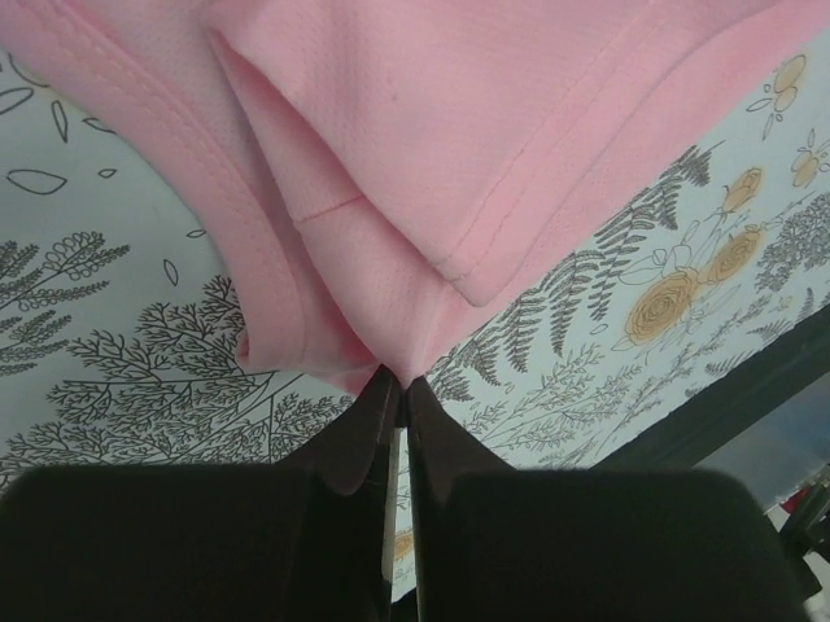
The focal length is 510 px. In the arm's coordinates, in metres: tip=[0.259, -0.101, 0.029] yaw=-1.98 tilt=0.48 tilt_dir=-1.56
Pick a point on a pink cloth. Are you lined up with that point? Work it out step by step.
Pink cloth: at (387, 162)
Going straight down, the gripper lands at: (375, 339)
Error right in the picture ≈ -0.002 m
Error up in the picture ≈ 0.066 m
Picture right, in the arm's axes = (cos(yaw), sin(yaw)) = (cos(-1.98), sin(-1.98)) = (-0.398, -0.917)
Picture up, in the arm's axes = (-sin(yaw), cos(yaw)) = (0.917, -0.398)
Move = error right × picture right + error up × picture up = -0.002 × (-0.398, -0.917) + 0.066 × (0.917, -0.398) = (0.061, -0.024) m
Target = tip + move = (0.259, -0.101) + (0.061, -0.024) = (0.320, -0.125) m
Length of the move = √(0.061² + (-0.024)²) = 0.066 m
Lined up (within 0.02 m)? 0.066 ≥ 0.02, so no
